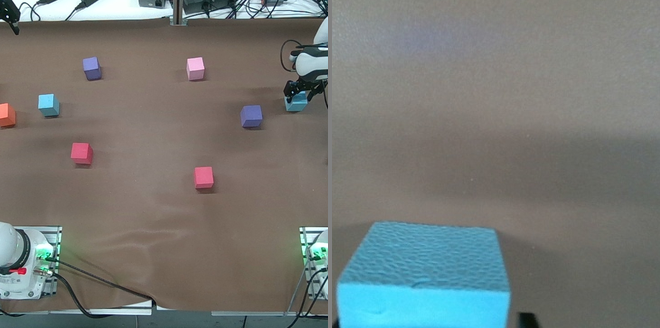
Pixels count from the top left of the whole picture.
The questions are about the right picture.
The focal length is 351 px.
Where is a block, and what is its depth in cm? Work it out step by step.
Location: (422, 324)
Endpoints: (338, 318), (506, 318)
Size in the image = 506 - 338 = 168 px
Physical size ≈ 5.8 cm
Depth = focal length · physical size / size in the image = 351 · 5.8 / 168 = 12.1 cm
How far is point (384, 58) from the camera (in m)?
0.15
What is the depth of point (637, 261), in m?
0.18
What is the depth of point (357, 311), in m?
0.12
